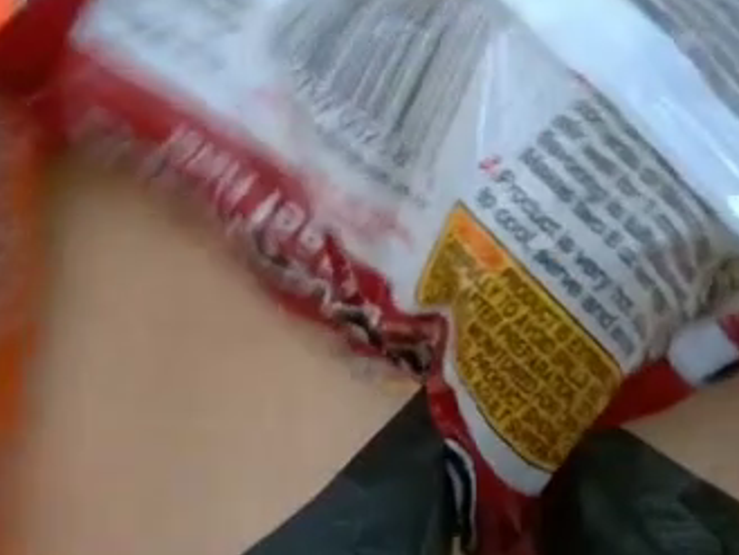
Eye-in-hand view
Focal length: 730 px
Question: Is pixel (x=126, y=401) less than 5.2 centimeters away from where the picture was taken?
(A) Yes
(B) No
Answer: (B)

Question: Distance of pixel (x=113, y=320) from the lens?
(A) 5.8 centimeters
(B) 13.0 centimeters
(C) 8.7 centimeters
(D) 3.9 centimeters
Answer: (B)

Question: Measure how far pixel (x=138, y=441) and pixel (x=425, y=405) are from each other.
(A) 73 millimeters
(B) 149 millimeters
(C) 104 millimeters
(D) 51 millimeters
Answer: (D)

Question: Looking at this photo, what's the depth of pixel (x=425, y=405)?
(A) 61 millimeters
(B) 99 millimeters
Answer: (B)

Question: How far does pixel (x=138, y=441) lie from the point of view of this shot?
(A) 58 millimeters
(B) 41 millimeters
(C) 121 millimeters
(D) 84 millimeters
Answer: (C)

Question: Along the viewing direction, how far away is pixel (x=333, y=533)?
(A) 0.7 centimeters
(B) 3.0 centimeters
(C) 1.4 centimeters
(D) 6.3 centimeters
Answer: (D)

